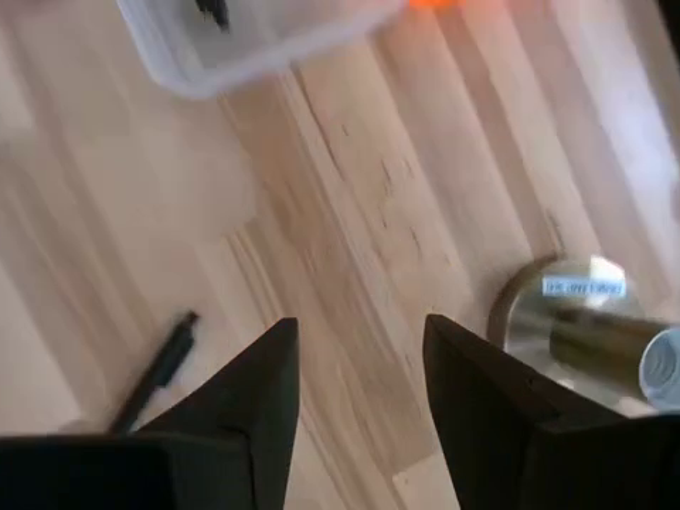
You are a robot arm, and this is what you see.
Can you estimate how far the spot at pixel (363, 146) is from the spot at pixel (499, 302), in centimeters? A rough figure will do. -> ~12 cm
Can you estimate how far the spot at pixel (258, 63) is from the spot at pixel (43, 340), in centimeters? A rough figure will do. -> ~18 cm
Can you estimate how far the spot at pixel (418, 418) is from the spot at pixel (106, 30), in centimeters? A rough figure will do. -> ~27 cm
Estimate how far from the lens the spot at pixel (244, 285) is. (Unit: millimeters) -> ~244 mm
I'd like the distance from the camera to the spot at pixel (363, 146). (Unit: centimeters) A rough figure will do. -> ~26 cm
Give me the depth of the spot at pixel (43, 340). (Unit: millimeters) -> ~222 mm
